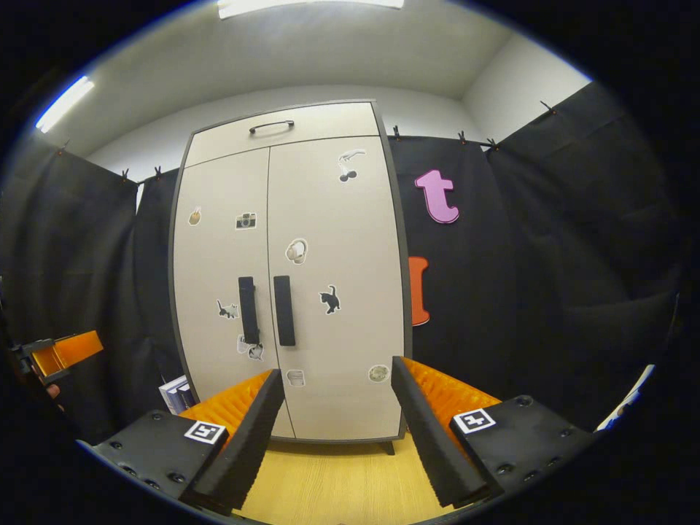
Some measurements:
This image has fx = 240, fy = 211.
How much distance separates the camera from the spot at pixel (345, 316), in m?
~0.445 metres.
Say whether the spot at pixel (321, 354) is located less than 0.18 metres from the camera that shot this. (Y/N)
N.
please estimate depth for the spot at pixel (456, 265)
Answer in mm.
~937 millimetres.
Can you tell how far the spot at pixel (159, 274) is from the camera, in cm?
~89.8 centimetres.
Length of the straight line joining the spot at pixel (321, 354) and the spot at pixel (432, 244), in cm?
~71.1 centimetres.
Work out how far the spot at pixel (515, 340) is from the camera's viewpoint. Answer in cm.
~86.7 centimetres.
